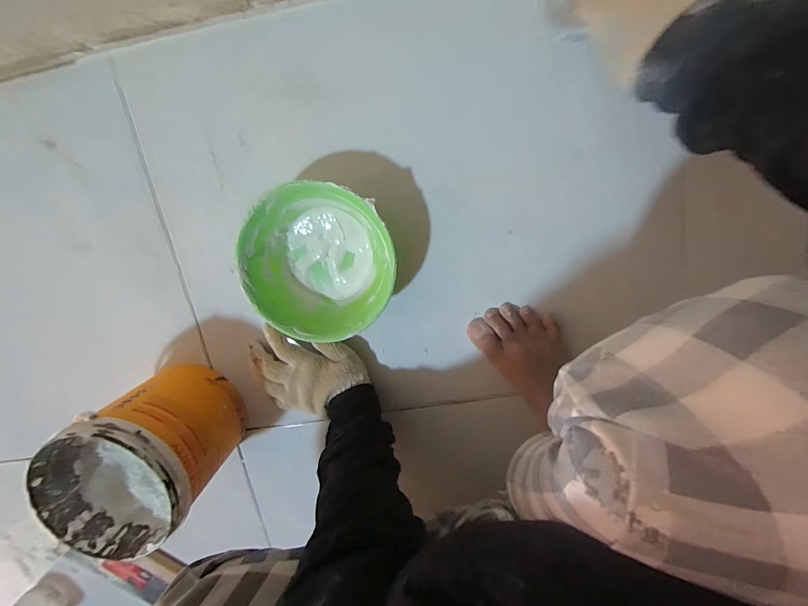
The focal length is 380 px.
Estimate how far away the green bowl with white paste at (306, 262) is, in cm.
42.8
